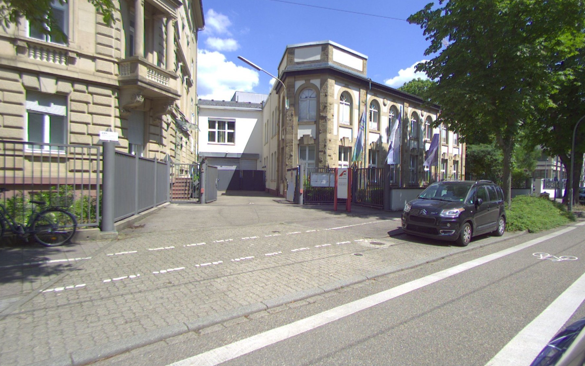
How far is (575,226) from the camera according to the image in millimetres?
12278

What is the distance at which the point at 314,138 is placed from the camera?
2040cm

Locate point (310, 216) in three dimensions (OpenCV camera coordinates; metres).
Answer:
(0.67, 1.15, 11.68)

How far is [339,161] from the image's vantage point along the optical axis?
21215 mm

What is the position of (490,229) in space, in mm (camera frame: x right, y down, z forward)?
(5607, 1267, 9112)

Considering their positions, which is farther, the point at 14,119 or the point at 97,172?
the point at 14,119

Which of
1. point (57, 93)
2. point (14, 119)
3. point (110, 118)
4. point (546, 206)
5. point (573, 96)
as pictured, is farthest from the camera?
point (573, 96)

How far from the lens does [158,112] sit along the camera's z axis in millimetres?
14307

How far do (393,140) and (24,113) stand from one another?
1632 cm

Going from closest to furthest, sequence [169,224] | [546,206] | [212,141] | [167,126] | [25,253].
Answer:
1. [25,253]
2. [169,224]
3. [546,206]
4. [167,126]
5. [212,141]

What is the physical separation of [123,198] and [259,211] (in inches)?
195

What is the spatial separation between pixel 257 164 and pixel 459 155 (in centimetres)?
2105

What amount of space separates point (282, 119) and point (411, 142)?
1082cm

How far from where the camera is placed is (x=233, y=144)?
118ft

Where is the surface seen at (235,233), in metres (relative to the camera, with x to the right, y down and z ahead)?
(-1.43, 1.22, 8.12)

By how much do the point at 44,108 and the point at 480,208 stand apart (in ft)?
46.6

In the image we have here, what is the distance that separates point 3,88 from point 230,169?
22152 millimetres

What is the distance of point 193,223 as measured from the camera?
945 centimetres

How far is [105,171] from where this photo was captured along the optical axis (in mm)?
7306

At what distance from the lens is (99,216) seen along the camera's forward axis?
7717 mm

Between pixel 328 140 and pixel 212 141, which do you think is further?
pixel 212 141

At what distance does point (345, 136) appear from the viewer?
69.4ft

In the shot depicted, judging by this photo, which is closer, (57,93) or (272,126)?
(57,93)
